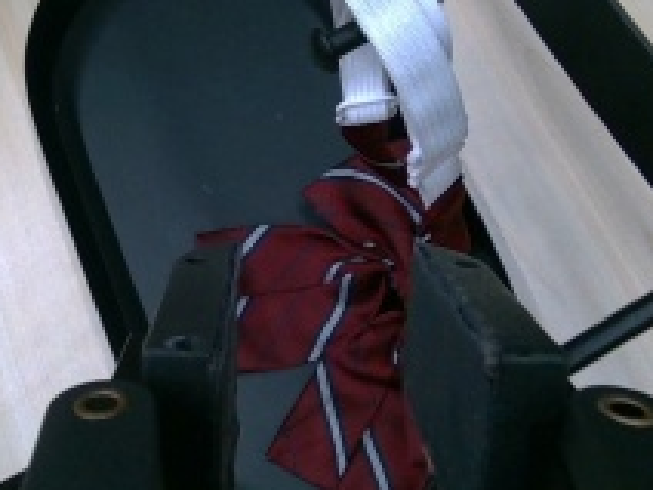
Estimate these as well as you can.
Estimate depth: the black bar @ (651, 109).
Answer:
117 mm
How far does the black oval tray @ (192, 75) lie from the point of view of this shot?
Answer:
320 mm
Report the depth value at the spot at pixel (543, 134).
Answer:
316 mm
Estimate the distance that separates the black bar @ (651, 109) and the spot at pixel (445, 183).
Answer:
52 mm
What depth would a depth sensor at the camera report for the spot at pixel (509, 408)?
Answer:
73 mm
Compute the depth difference, the spot at pixel (13, 445) minus the spot at pixel (445, 183).
Answer:
116 mm
